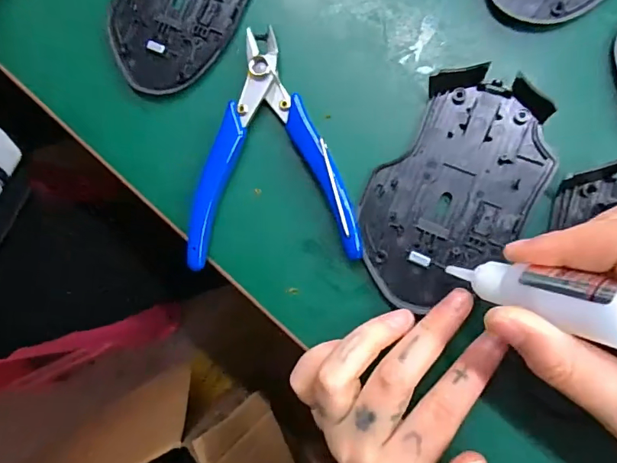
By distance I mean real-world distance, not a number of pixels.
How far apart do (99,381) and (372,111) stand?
1.044 meters

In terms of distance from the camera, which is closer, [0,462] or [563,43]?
[563,43]

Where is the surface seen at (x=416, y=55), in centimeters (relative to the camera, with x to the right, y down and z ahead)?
(5.5, -9.0, 23.7)

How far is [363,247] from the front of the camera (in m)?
0.229

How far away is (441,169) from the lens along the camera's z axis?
230 mm

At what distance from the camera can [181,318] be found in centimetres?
101.4

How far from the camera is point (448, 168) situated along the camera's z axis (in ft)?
0.750

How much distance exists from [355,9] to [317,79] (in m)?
0.042

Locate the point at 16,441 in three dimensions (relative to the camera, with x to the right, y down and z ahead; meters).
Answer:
(-0.622, 0.448, 0.984)

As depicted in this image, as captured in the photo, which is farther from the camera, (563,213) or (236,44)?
(236,44)

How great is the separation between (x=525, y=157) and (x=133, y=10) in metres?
0.226

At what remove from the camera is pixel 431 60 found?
236 millimetres

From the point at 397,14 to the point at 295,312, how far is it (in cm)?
16.4

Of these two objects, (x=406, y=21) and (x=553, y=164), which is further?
(x=406, y=21)

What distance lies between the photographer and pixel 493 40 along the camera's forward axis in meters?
0.229

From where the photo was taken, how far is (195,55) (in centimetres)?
25.6

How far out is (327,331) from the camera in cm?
23.9

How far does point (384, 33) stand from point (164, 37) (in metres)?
0.121

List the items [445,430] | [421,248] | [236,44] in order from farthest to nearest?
[236,44]
[421,248]
[445,430]

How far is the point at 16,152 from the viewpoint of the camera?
1.769ft

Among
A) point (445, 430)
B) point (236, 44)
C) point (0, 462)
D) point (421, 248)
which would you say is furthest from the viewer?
point (0, 462)

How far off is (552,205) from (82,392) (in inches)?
43.16

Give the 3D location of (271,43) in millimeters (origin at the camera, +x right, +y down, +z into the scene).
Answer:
(-19, -99, 244)
